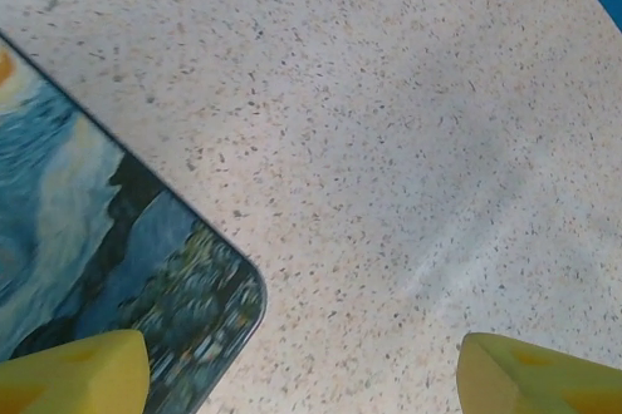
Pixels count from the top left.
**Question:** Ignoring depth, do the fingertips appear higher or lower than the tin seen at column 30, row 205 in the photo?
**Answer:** lower

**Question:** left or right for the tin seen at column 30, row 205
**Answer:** left

